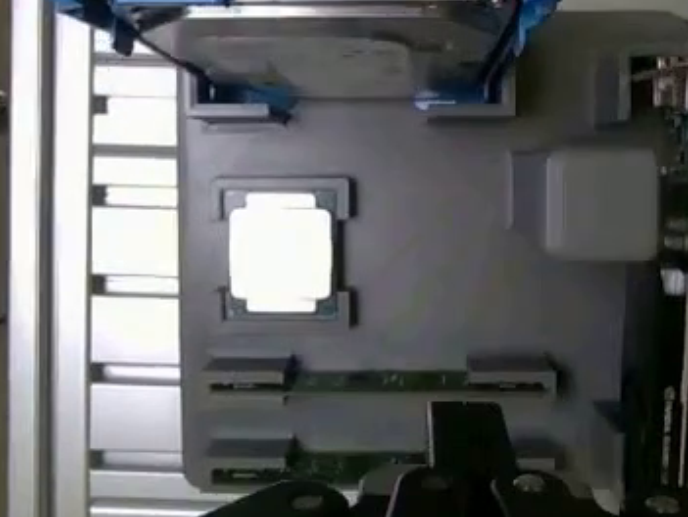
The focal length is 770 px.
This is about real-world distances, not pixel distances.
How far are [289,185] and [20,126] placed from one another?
126 mm

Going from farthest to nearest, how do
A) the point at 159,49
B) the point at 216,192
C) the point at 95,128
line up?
1. the point at 95,128
2. the point at 216,192
3. the point at 159,49

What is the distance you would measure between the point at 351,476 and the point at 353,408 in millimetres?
30

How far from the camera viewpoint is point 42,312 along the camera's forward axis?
35.7 centimetres

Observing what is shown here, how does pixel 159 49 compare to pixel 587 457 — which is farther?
pixel 587 457

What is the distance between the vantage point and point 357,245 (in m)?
0.332

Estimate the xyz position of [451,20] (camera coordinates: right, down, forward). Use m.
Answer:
(0.027, -0.058, 0.184)

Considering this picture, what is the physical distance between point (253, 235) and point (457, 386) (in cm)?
10.8

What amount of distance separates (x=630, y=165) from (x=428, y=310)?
157 mm

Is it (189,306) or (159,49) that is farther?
(189,306)

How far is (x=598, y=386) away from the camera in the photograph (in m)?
0.328

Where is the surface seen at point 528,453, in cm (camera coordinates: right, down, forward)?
(8.0, 8.4, 33.2)

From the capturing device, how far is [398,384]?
0.336 m

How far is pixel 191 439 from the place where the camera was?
350 mm

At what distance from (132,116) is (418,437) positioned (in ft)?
0.618

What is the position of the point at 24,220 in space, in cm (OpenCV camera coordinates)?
(-14.1, -1.7, 35.2)

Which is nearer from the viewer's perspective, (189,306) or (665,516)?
(665,516)

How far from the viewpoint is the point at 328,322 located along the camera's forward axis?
327 millimetres

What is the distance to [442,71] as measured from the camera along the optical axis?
25.5cm

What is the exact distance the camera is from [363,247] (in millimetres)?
332

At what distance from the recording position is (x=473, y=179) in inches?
12.78

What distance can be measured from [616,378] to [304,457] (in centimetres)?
13.9

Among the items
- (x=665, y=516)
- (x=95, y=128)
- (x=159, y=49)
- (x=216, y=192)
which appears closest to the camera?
(x=665, y=516)
